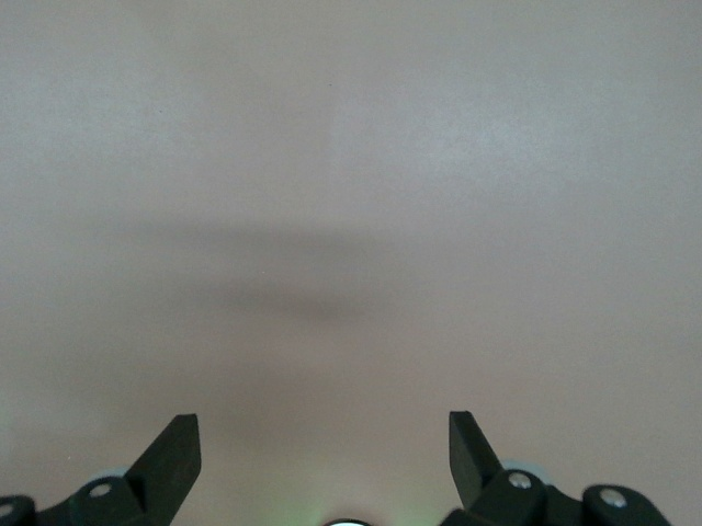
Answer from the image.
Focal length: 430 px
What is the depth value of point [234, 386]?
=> approximately 66.3 cm
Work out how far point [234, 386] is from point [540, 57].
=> approximately 63.0 cm
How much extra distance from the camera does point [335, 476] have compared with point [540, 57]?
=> approximately 14.9 cm
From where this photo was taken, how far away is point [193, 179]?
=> approximately 60.8 cm
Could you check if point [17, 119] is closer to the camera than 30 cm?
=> no
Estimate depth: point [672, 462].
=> approximately 60.4 cm
